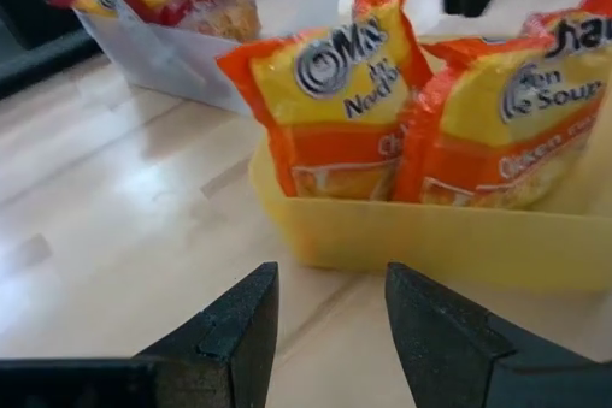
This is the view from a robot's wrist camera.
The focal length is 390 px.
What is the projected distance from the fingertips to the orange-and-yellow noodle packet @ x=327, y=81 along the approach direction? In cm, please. Projected onto the approach axis, the distance from the fingertips to the orange-and-yellow noodle packet @ x=327, y=81 comes to 6.9 cm.
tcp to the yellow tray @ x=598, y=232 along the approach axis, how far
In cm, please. The axial distance from the jaws to the yellow tray @ x=598, y=232 is 3.8 cm.
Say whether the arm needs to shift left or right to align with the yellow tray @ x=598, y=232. For alignment with the yellow tray @ x=598, y=232, the direction of travel is right.
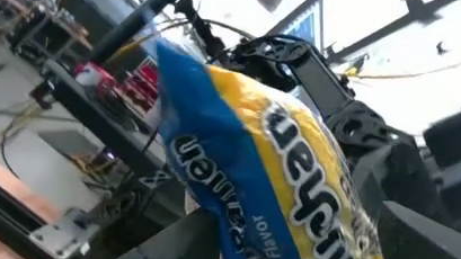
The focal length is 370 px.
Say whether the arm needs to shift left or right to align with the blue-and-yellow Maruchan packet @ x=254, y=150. For alignment with the blue-and-yellow Maruchan packet @ x=254, y=150, the direction of travel is left.
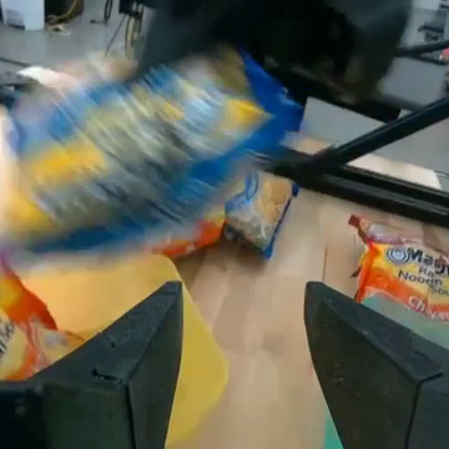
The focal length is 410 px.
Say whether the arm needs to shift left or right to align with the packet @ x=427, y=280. For alignment with the packet @ x=427, y=280, the direction of travel is right.
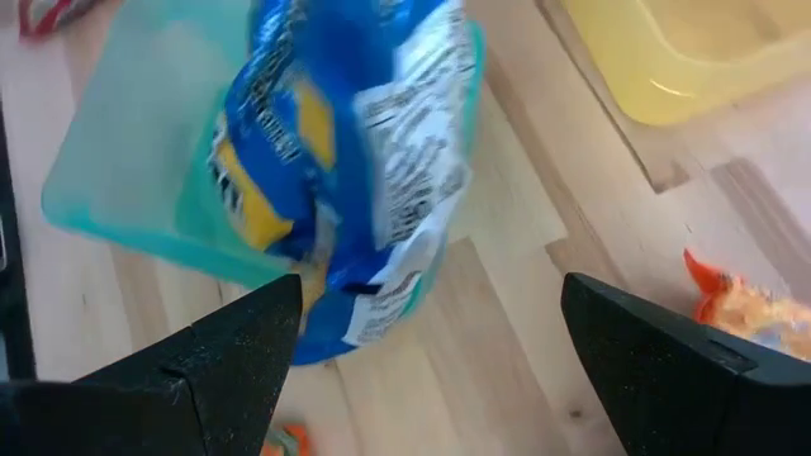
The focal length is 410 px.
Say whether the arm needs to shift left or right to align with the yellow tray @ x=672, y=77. For alignment with the yellow tray @ x=672, y=77, the direction of travel is right.
